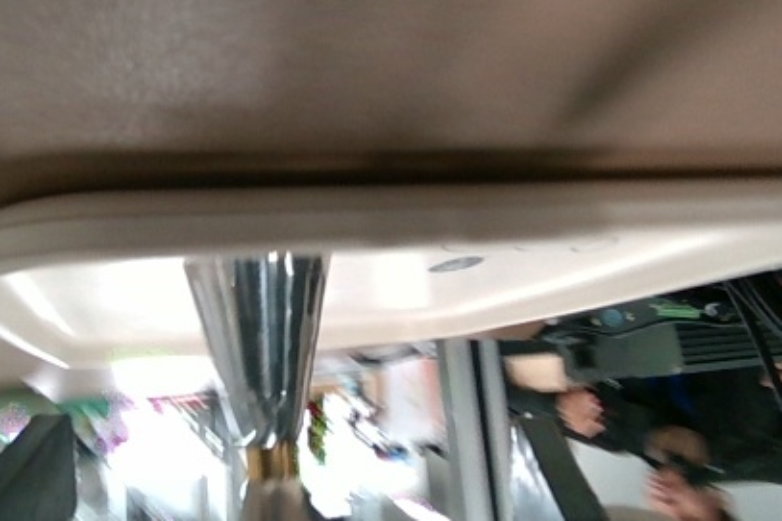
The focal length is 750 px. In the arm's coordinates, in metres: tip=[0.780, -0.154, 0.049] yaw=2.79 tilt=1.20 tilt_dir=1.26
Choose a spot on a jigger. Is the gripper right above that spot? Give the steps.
Jigger: at (260, 304)
Going straight down, the gripper lands at: (293, 461)
Error right in the picture ≈ -0.004 m
Error up in the picture ≈ 0.016 m
Picture right, in the arm's axes = (cos(yaw), sin(yaw)) = (cos(2.79), sin(2.79)) = (-0.939, 0.344)
Picture up, in the arm's axes = (-sin(yaw), cos(yaw)) = (-0.344, -0.939)
Move = error right * picture right + error up * picture up = -0.004 * (-0.939, 0.344) + 0.016 * (-0.344, -0.939) = (-0.002, -0.016) m
Goal = tip + move = (0.780, -0.154) + (-0.002, -0.016) = (0.778, -0.170) m
Distance to move = sqrt((-0.002)^2 + (-0.016)^2) = 0.016 m
Lined up (within 0.02 m)? 0.016 < 0.02, so yes
